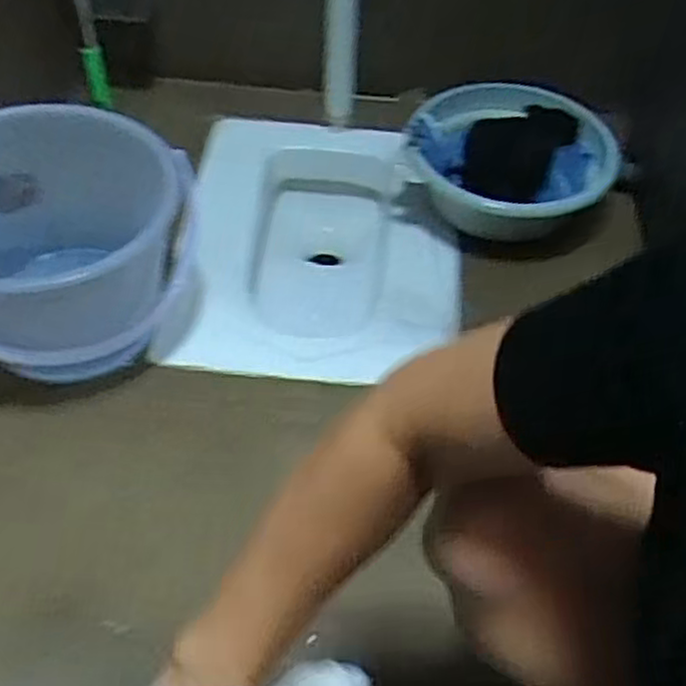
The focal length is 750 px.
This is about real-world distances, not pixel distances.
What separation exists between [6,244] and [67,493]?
40.6cm

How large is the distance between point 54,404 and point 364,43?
0.82 meters

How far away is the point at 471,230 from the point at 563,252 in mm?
136

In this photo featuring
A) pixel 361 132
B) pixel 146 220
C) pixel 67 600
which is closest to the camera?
pixel 67 600

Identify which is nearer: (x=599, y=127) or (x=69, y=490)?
(x=69, y=490)

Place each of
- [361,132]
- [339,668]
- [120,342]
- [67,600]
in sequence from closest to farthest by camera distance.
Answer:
[339,668] → [67,600] → [120,342] → [361,132]

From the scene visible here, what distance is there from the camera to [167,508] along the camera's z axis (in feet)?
2.75

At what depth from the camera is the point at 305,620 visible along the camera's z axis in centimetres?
44.2

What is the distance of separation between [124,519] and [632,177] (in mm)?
844

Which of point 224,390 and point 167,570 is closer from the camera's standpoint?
point 167,570

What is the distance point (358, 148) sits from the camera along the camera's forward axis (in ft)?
4.27

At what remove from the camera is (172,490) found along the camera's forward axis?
84.7 centimetres

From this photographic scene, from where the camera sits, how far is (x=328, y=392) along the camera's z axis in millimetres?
964

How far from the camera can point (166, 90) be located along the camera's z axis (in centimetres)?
132.2

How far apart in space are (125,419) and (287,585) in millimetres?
529

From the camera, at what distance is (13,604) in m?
0.78

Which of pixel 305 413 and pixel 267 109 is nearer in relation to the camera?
pixel 305 413

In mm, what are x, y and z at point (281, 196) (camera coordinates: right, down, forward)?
(-107, -255, 1312)

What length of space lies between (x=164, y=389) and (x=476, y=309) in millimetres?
448

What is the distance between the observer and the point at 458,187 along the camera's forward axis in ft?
3.44

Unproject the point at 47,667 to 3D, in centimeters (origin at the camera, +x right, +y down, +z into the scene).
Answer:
(-30.9, 33.9, 77.6)

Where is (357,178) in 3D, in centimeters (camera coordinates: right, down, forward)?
(2.6, -28.9, 132.6)

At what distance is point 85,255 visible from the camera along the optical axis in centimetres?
105.9
